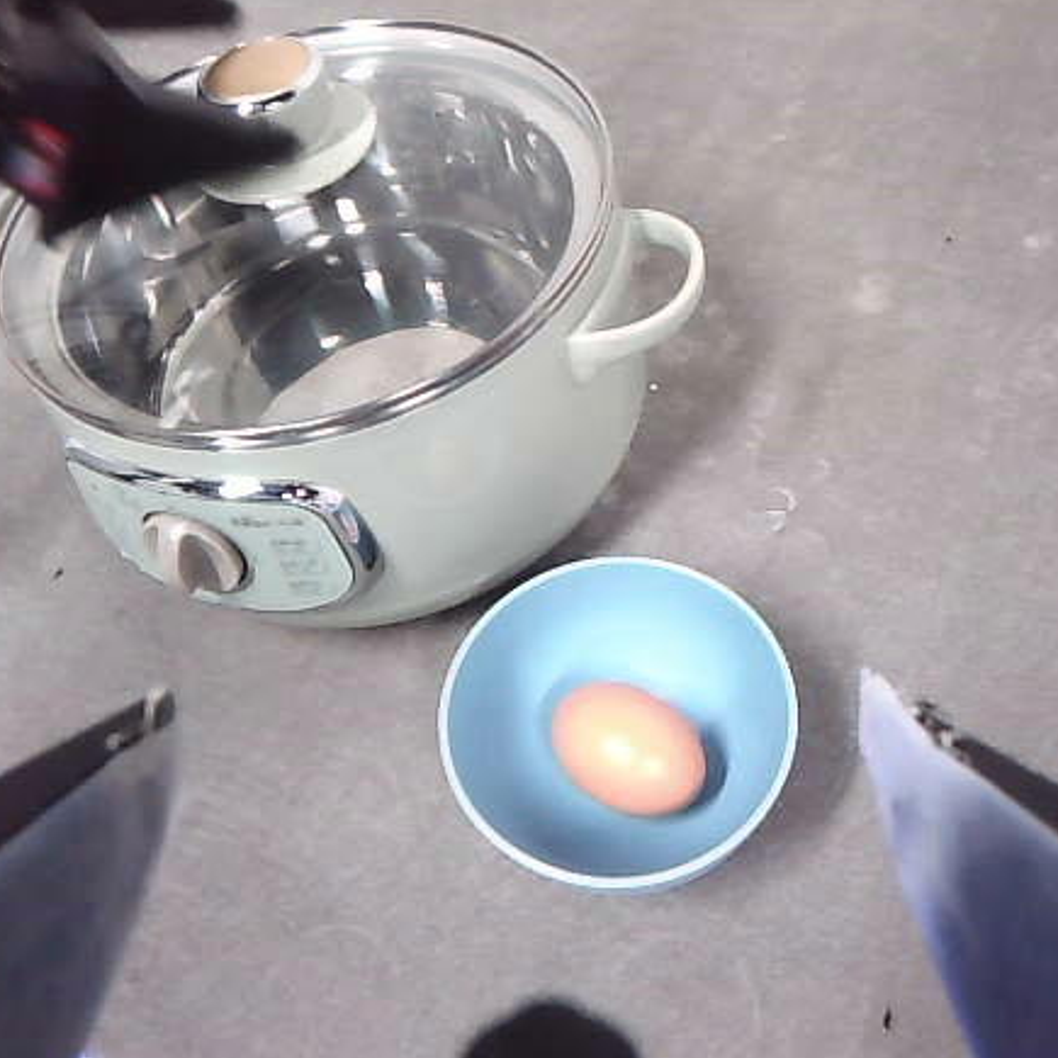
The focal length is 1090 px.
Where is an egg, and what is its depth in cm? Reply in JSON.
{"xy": [628, 750], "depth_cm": 37.8}
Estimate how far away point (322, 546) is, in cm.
37.7
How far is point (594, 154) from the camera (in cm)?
41.0
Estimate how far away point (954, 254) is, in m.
0.54
